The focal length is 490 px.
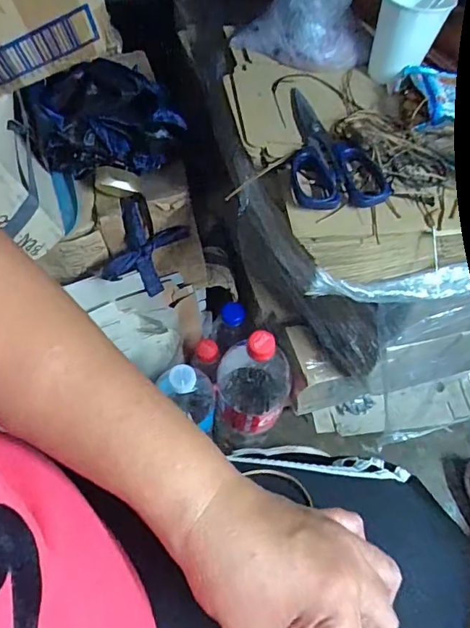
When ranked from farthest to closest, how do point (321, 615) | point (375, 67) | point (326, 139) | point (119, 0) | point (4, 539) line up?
point (119, 0), point (375, 67), point (326, 139), point (321, 615), point (4, 539)

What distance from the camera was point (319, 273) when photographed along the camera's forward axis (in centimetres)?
41.9

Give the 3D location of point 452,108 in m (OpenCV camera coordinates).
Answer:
(0.208, -0.196, 0.461)

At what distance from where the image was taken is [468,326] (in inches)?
21.24

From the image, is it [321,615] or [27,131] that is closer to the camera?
[321,615]

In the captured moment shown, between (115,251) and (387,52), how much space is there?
37.0 cm

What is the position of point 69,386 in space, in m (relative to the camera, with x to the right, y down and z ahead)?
(-0.082, 0.036, 0.241)

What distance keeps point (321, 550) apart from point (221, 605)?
5.2 centimetres

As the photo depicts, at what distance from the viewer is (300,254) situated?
16.62 inches

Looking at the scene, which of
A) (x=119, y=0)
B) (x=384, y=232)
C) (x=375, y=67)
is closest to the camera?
(x=384, y=232)

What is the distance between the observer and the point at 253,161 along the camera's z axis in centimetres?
46.0

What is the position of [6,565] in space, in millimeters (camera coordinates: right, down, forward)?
(-71, 78, 154)

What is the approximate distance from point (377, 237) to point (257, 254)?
0.263 meters

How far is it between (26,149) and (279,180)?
0.279 meters

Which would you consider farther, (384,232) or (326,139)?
(326,139)

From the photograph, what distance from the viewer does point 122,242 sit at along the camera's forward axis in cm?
56.8

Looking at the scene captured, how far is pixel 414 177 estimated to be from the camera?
44.5cm

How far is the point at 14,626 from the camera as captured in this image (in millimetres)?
146

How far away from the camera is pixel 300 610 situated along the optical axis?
0.741 ft

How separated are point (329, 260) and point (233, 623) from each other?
10.86 inches

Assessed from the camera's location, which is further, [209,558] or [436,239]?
[436,239]

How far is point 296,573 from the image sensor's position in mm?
230

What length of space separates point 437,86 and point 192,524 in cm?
45.6
